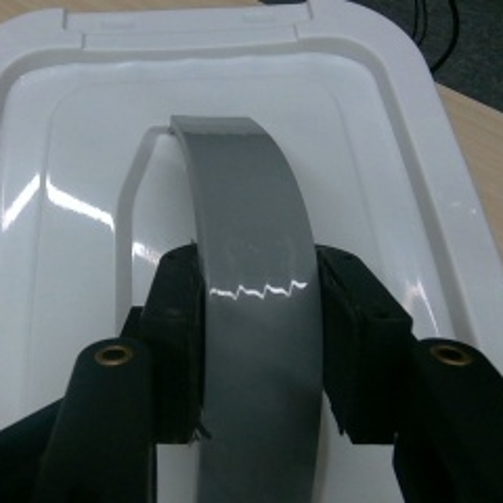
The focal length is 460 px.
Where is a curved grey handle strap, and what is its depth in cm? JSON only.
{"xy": [252, 225], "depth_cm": 9.4}
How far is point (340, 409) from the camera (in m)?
0.08
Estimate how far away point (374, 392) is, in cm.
7.6
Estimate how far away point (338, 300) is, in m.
0.08
